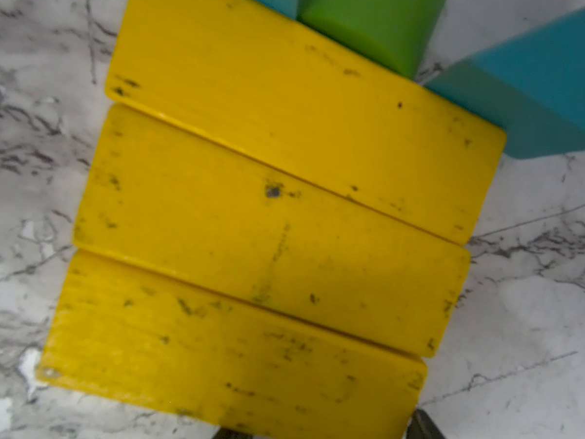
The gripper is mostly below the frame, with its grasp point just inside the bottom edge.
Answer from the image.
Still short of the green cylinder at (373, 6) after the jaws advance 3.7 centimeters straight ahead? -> nope
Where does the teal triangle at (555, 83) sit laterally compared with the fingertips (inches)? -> 1.8 inches to the right.
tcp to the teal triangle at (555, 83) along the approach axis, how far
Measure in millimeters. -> That'd be 12 millimeters.
